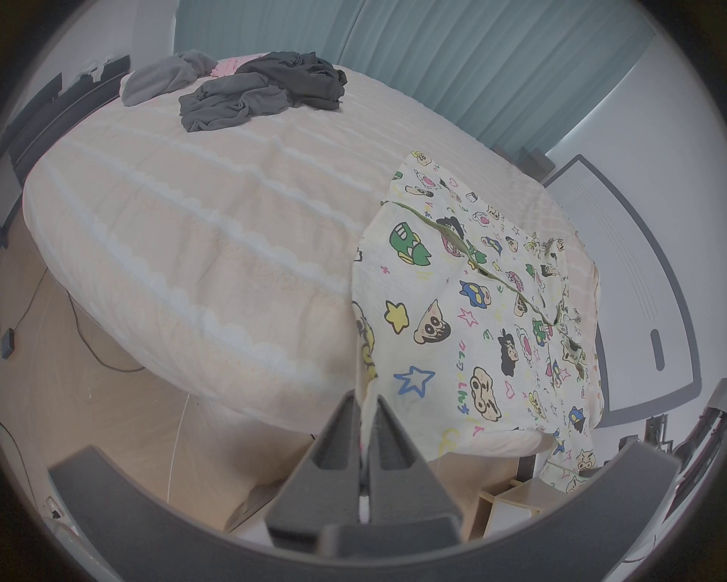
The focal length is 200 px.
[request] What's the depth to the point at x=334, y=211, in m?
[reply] The point at x=334, y=211 sits about 0.206 m away.
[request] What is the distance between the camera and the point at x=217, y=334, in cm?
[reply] Approximately 11.9 cm.
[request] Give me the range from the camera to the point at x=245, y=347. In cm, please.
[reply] Maybe 12.4 cm.
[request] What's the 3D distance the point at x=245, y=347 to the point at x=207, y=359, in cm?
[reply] Roughly 3.3 cm.
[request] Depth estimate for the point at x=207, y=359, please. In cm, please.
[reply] Around 11.6 cm.
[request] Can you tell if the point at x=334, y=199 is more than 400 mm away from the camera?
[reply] No.
